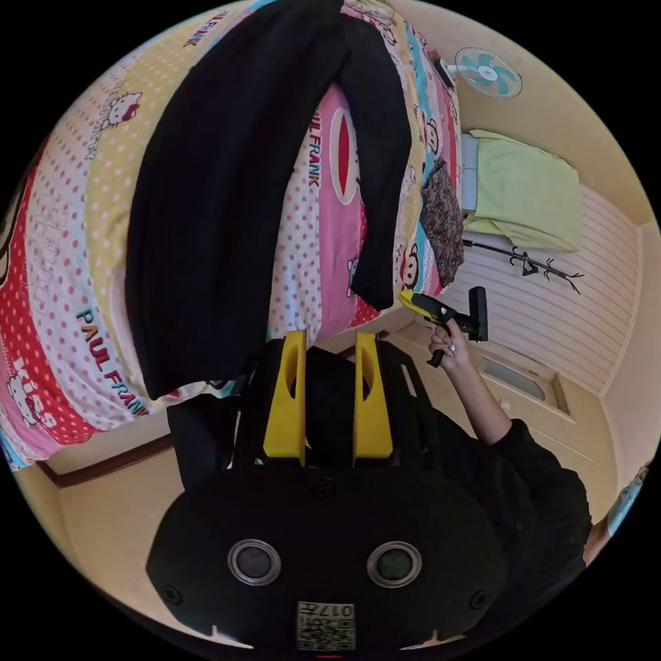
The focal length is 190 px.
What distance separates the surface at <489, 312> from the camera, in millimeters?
Somewhere near 1941 mm.
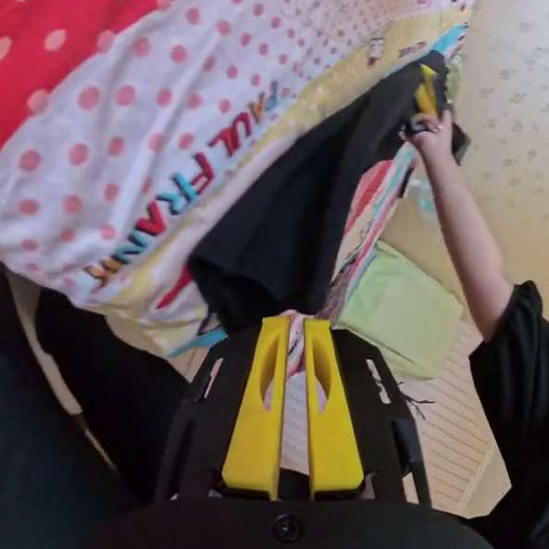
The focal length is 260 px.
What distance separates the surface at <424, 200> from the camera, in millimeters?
Somewhere near 1459 mm.
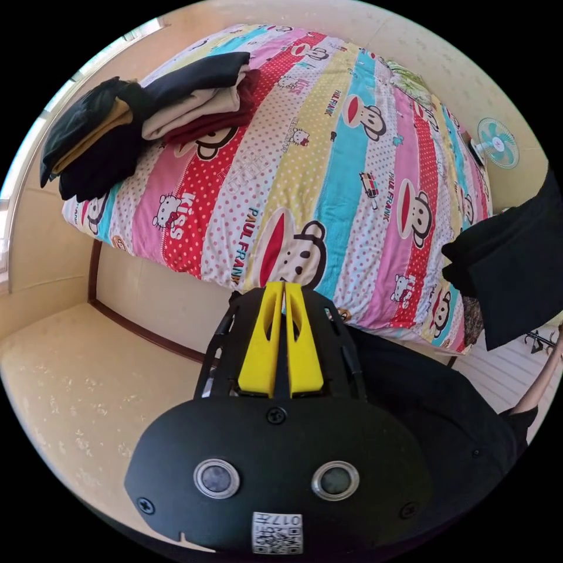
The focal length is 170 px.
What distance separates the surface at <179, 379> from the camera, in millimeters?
Somewhere near 750 mm.
